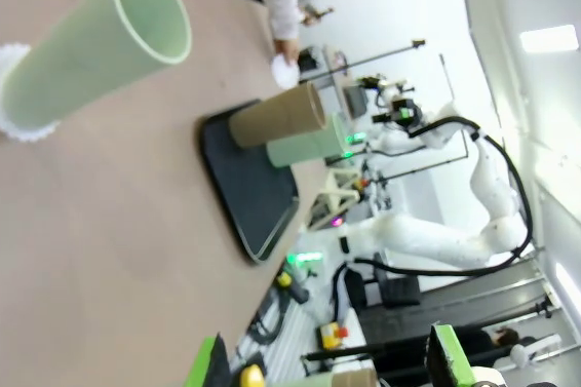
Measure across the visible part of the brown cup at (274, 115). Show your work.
Real size ~ 6.8 cm
Endpoints: (269, 99), (282, 137)
Size in pixels = sqrt((282 - 269)**2 + (137 - 99)**2) = 40 px
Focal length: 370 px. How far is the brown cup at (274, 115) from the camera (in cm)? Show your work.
Depth = focal length * real size / size in pixels = 370 * 6.8 / 40 = 62.9 cm
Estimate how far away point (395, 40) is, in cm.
329.9
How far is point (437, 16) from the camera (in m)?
3.140
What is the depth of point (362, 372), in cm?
77.7
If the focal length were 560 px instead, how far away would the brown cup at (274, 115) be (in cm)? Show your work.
Depth = focal length * real size / size in pixels = 560 * 6.8 / 40 = 95.2 cm
